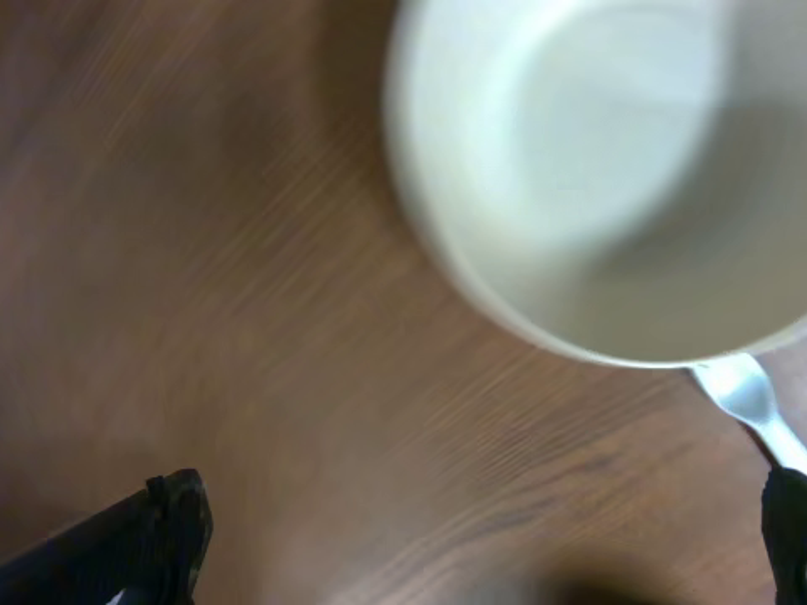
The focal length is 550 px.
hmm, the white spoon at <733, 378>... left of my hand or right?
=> right
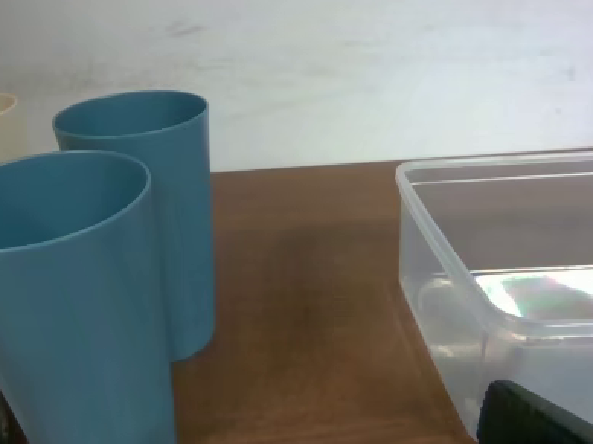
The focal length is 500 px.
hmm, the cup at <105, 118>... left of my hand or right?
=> left
